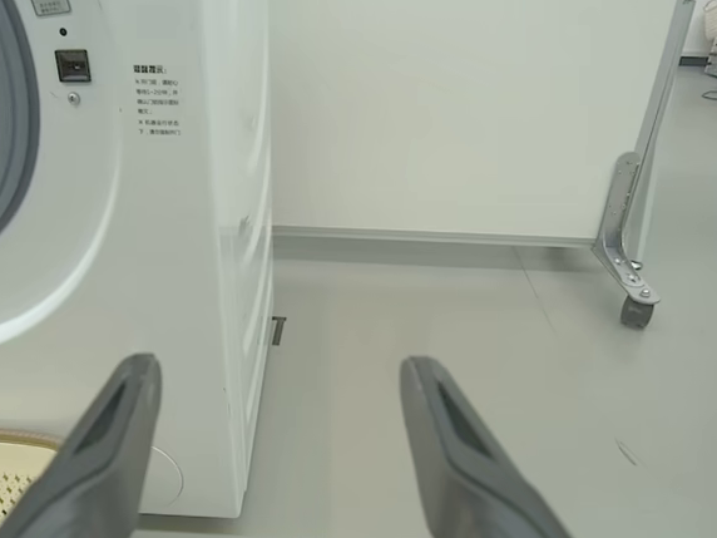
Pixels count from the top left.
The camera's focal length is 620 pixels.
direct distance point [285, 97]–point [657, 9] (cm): 53.5
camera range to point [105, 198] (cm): 42.6
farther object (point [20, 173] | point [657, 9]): point [657, 9]
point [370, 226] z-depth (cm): 109.4
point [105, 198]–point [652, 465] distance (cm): 67.2
